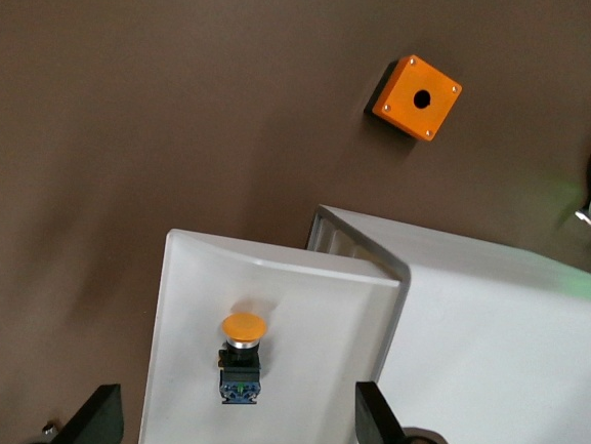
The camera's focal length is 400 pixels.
* **lateral move to align with the drawer at (166, 336):** Left by 3 in
* **the drawer at (166, 336) along-axis distance ahead of gripper:** 7 in
* **fingertips to the button at (241, 358):** 8 in
